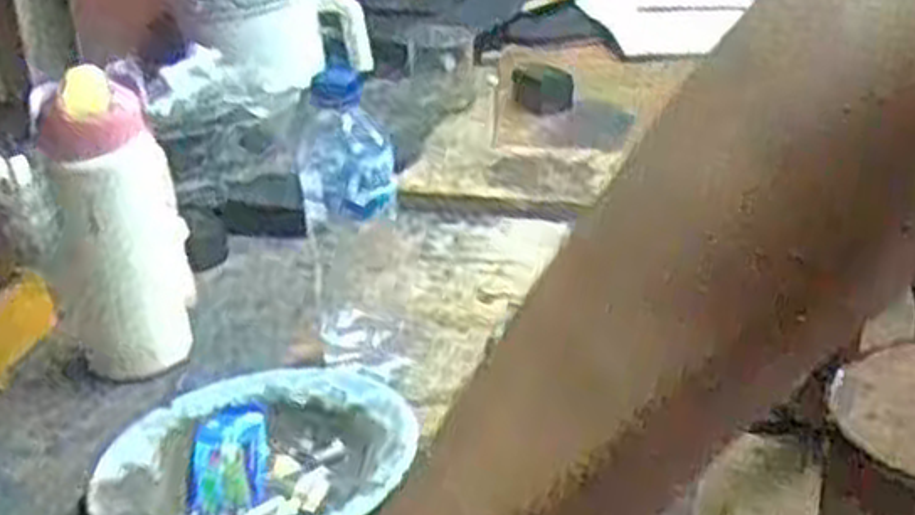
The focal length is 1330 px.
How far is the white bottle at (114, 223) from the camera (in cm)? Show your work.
Edge pixels: (89, 63), (138, 381)
Real size ≈ 23.6 cm
Size in pixels = √((138 − 89)² + (381 − 63)²) = 322 px
Depth = focal length × real size / size in pixels = 1330 × 23.6 / 322 = 97.5 cm
